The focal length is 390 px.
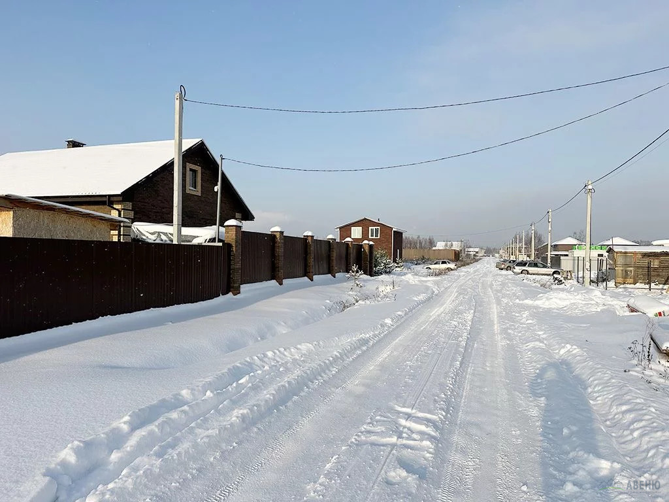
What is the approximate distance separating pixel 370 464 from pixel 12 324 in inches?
245

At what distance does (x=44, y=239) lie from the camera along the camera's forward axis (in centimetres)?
684

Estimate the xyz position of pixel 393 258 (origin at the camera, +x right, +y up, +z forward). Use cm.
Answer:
(737, -94, 4916)

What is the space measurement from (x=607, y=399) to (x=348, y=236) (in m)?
46.2

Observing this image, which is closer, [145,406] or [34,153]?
[145,406]

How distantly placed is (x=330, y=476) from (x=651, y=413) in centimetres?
373

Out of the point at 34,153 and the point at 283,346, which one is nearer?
the point at 283,346

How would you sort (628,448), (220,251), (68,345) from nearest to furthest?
(628,448) < (68,345) < (220,251)

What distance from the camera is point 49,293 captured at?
22.9 feet

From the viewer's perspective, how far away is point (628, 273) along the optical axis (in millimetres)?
25875

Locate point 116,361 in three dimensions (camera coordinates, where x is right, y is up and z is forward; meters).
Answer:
(-3.26, -1.65, 5.89)

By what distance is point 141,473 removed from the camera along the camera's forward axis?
3.18m

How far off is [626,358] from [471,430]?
4665mm

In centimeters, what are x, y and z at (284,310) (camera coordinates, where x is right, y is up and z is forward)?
(-136, -163, 1076)

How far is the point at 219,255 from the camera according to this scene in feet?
38.8

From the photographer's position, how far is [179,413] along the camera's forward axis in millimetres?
4199

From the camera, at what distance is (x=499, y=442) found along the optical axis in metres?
3.92

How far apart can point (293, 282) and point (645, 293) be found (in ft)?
58.1

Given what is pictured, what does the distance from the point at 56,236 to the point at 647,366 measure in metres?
13.9

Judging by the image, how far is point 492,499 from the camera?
3037 millimetres

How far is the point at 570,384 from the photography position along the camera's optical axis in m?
5.70

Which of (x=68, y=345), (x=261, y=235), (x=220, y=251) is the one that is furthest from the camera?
(x=261, y=235)
